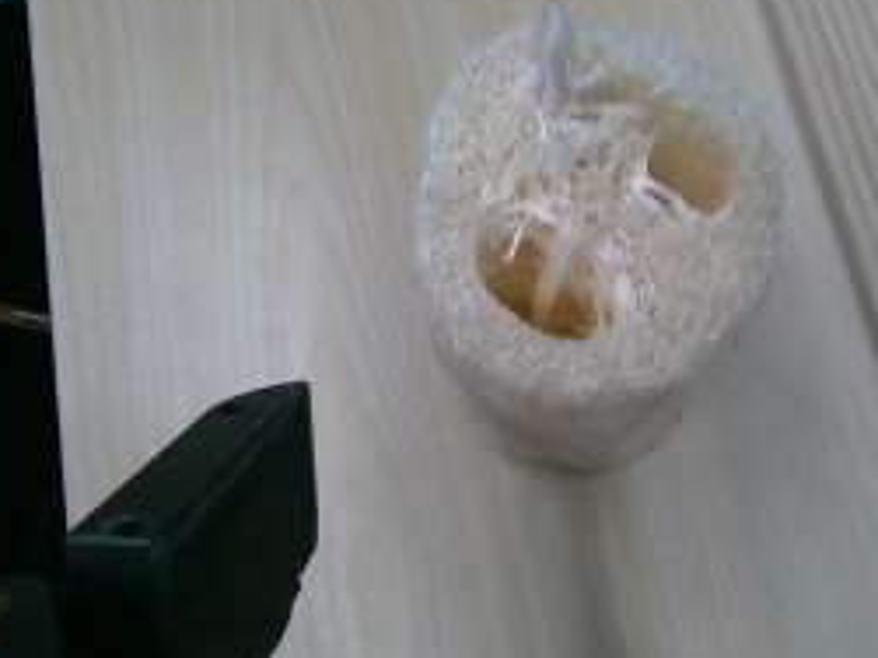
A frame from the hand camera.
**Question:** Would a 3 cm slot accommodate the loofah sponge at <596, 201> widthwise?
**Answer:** No.

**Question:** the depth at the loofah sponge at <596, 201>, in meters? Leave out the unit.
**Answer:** 0.118

